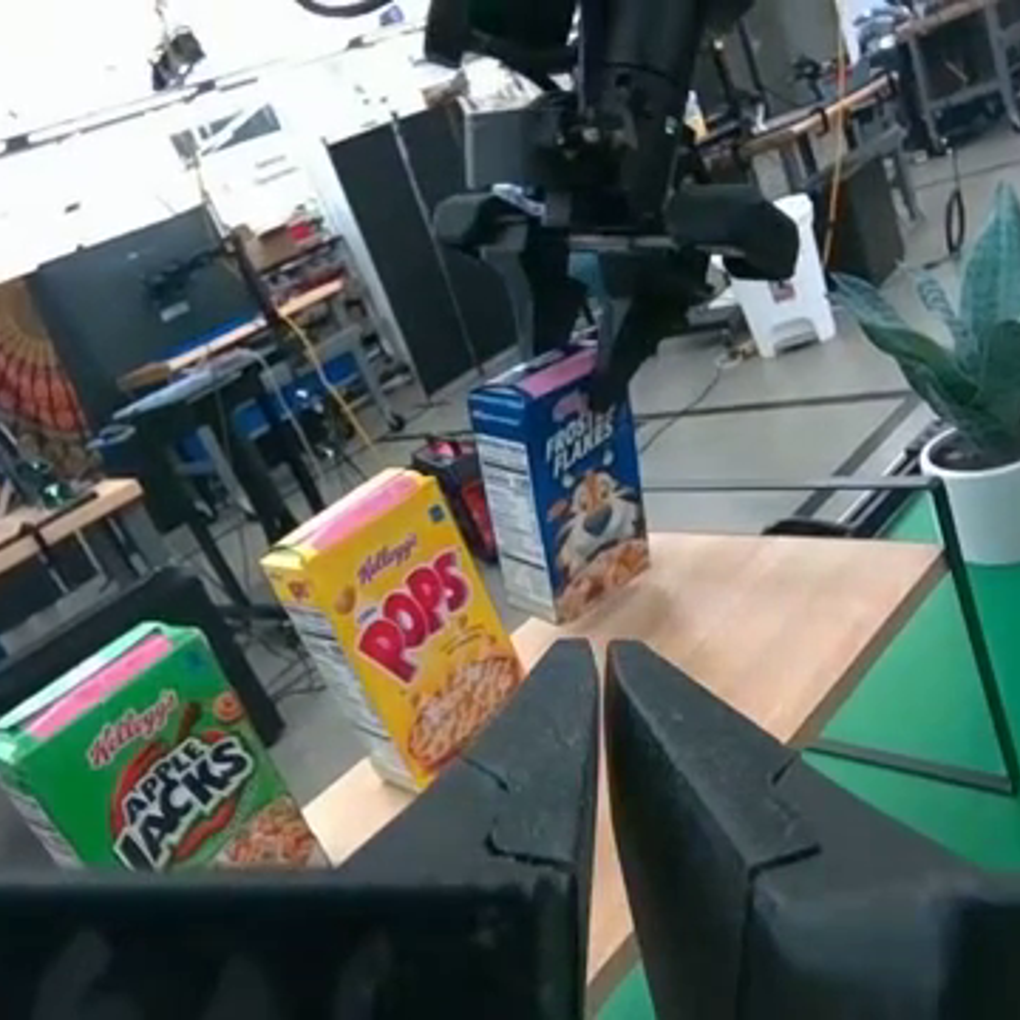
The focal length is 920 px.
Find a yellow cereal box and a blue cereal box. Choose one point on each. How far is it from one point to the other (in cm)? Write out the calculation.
Yellow cereal box: at (372, 570), depth ≈ 37.8 cm
Blue cereal box: at (559, 451), depth ≈ 44.3 cm
Gap in the image plane ≈ 9.6 cm
Depth gap = 44.3 - 37.8 = 6.5 cm
Total distance = √(gap in the image plane² + depth gap²) = √(9.6² + 6.5²) = 11.6 cm
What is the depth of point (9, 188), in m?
4.70
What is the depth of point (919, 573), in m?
0.41
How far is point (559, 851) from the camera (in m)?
0.06
